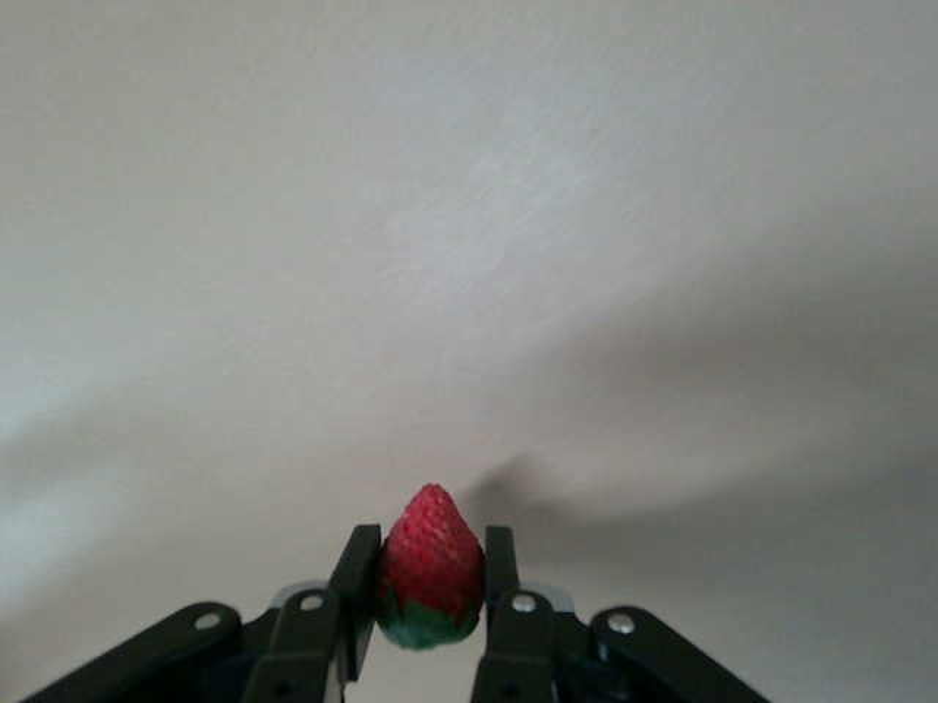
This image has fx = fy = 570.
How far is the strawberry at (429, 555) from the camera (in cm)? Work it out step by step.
Physical span ≈ 3.9 cm
Edges: (429, 485), (429, 648)
Span in pixels = 648 − 485 = 163 px
Distance from the camera = focal length × physical span / span in pixels = 570 × 3.9 / 163 = 13.6 cm
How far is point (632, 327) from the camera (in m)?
0.170
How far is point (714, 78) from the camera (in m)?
0.155
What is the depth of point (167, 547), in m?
0.236
